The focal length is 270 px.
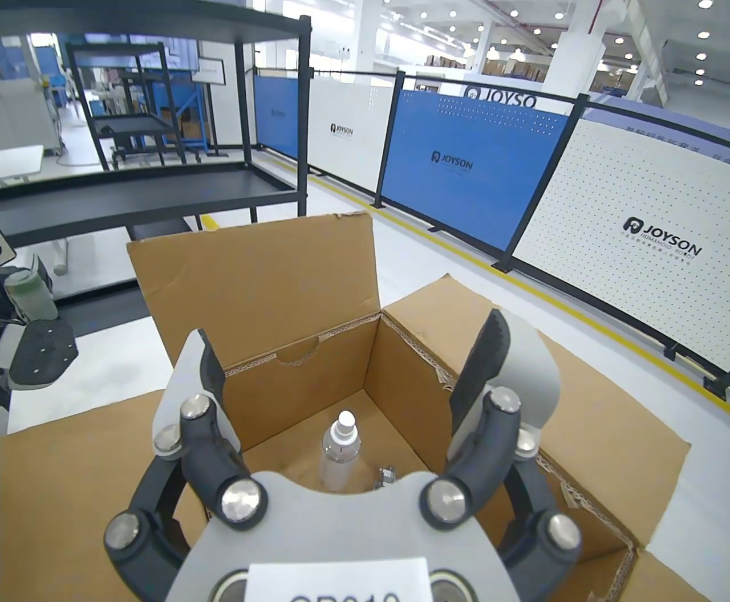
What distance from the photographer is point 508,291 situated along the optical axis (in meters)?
1.866

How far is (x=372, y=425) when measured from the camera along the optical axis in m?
0.381

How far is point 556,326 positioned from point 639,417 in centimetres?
165.6

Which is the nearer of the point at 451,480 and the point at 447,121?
the point at 451,480

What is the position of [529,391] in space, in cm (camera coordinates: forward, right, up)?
(7.8, 4.9, -2.7)

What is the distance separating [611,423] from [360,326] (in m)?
0.260

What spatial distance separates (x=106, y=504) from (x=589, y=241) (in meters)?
2.367

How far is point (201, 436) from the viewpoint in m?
0.072

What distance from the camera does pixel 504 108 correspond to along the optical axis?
1.780 meters

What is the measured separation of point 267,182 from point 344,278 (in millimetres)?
581

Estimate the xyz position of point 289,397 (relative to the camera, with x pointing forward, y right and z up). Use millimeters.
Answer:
(316, -79, -116)

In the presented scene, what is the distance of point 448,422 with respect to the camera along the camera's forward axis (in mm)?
292

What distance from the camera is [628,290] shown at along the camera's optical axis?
1.649 m

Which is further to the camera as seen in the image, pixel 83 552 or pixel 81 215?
pixel 81 215

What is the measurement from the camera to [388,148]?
2517 mm

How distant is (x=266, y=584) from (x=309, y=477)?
0.319 metres

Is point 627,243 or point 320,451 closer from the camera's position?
point 320,451

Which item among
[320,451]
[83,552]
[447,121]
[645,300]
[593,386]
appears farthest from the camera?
[447,121]

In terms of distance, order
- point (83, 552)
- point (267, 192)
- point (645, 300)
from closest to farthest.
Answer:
point (83, 552), point (267, 192), point (645, 300)

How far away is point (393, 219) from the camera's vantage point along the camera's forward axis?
2614 mm

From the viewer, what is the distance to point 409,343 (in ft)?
1.024

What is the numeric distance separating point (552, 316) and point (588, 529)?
1819 mm

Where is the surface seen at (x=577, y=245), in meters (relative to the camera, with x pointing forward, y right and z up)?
(1.800, 1.488, 0.352)
